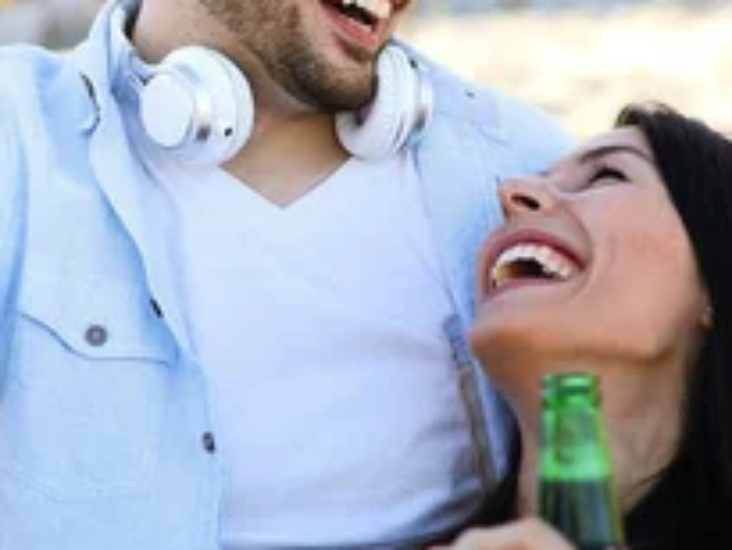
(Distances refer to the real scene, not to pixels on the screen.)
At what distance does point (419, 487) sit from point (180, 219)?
1.35 feet

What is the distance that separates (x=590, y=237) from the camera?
2.30m

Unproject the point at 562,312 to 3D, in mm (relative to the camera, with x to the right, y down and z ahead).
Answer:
(208, 40, 2222)

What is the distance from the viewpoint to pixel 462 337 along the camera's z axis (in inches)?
95.7

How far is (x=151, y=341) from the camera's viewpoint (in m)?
2.24

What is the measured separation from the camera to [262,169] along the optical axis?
2.49m

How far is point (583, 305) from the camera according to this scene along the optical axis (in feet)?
7.32

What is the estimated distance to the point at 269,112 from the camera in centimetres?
255

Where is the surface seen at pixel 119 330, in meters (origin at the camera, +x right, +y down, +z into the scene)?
(-0.27, 0.06, 2.23)

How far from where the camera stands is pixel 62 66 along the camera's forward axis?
8.21 ft

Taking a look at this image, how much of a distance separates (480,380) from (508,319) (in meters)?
0.20

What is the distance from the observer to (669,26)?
15487 mm

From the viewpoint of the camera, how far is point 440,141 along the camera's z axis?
263 cm

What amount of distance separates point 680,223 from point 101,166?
65cm

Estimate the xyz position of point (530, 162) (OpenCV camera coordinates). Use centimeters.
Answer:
(21, -15, 271)

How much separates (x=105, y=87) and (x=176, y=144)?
0.57ft

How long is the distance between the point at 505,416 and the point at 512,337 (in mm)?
232
